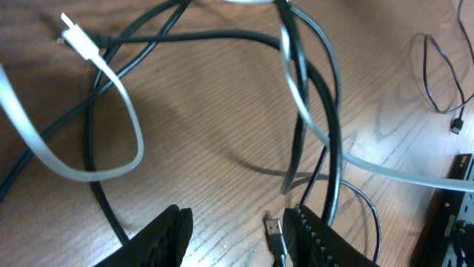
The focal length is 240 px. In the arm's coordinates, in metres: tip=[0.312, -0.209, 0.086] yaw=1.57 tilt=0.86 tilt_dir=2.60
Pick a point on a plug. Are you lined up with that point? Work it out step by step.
Plug: at (75, 35)
Spot straight below the gripper: (169, 207)
Offset right in the image ≈ -0.074 m
Offset up in the image ≈ 0.108 m
Image right, in the arm's axes = (cos(yaw), sin(yaw)) = (cos(1.57), sin(1.57)) = (0.001, 1.000)
Image up, in the arm's axes = (-sin(yaw), cos(yaw)) = (-1.000, 0.001)
Move = offset right * image right + offset up * image up = -0.074 * (0.001, 1.000) + 0.108 * (-1.000, 0.001) = (-0.108, -0.074) m
Target = tip + move = (0.312, -0.209) + (-0.108, -0.074) = (0.204, -0.283) m
Length of the move = sqrt((-0.108)^2 + (-0.074)^2) = 0.131 m
Lined up (within 0.02 m)? 0.131 >= 0.02, so no
